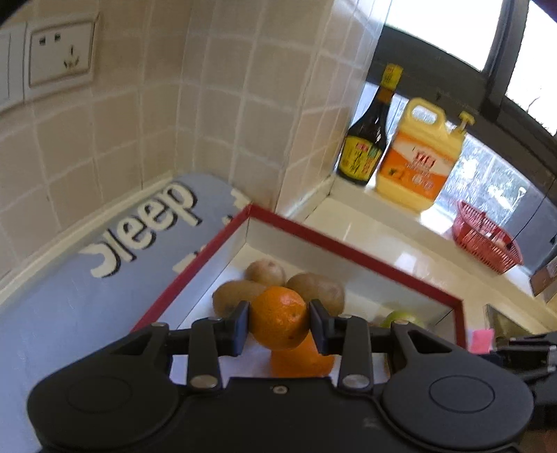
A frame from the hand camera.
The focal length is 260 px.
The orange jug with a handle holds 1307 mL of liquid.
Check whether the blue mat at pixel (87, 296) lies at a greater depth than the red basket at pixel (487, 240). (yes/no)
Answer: no
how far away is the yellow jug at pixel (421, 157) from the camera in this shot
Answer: 43.4 cm
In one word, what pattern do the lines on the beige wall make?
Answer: Grid
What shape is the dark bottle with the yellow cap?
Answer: It is a tall cylinder that narrows to a slim neck.
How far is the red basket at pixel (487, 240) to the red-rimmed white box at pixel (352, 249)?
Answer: 37.0 cm
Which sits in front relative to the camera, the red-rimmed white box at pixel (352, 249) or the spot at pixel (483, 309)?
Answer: the red-rimmed white box at pixel (352, 249)
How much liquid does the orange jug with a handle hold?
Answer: 1307 mL
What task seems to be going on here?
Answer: A gripper is moving a round orange fruit into or out of a box of produce.
